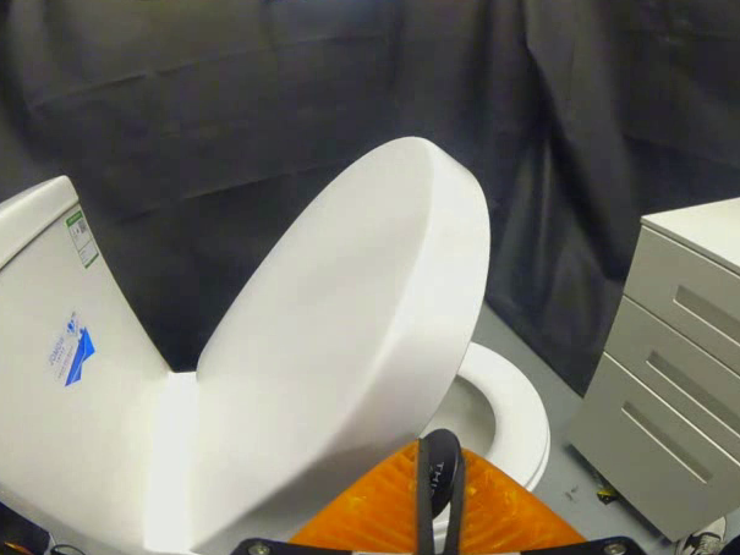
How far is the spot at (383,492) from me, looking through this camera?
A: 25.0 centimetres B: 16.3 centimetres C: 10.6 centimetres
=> C
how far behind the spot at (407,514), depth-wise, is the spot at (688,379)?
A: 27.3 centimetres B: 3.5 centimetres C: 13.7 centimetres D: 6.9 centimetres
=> A
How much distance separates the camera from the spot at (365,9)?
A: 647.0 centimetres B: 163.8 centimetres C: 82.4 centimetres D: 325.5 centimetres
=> C
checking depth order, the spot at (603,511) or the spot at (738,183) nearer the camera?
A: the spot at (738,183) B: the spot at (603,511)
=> B
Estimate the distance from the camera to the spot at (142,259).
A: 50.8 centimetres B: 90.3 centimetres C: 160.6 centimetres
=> B
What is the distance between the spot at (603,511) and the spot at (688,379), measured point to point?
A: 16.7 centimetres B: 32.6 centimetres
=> B
